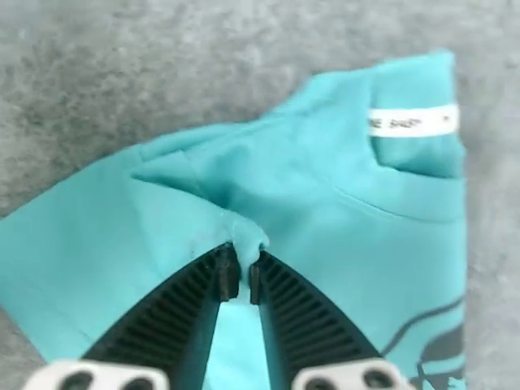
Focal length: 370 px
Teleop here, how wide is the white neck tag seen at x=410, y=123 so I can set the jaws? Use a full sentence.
From the image, the width of the white neck tag seen at x=410, y=123 is estimated at 1.1 centimeters.

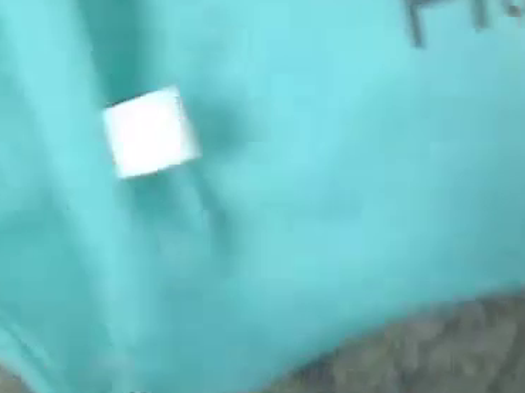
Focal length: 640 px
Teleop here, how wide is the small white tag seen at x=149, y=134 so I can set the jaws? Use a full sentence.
From the image, the width of the small white tag seen at x=149, y=134 is estimated at 2.1 centimeters.

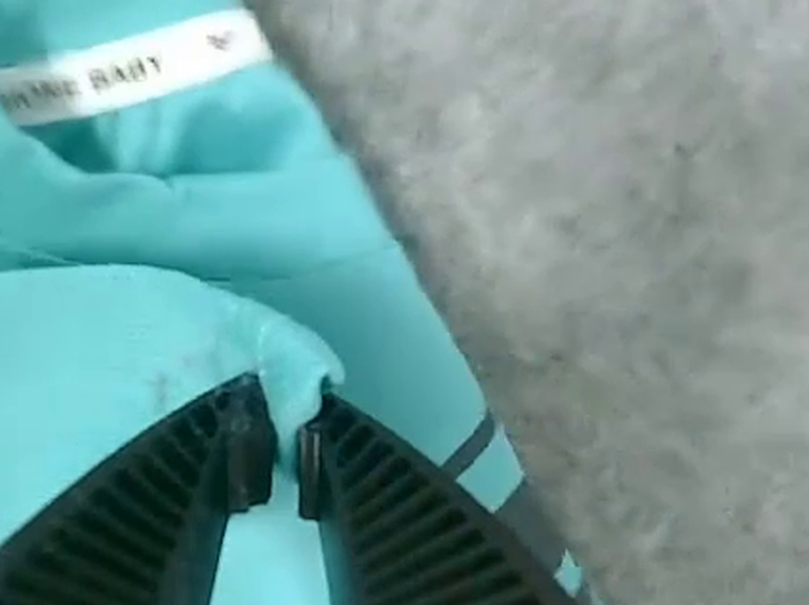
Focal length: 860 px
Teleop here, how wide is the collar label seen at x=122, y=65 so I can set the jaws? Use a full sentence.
From the image, the width of the collar label seen at x=122, y=65 is estimated at 1.2 centimeters.

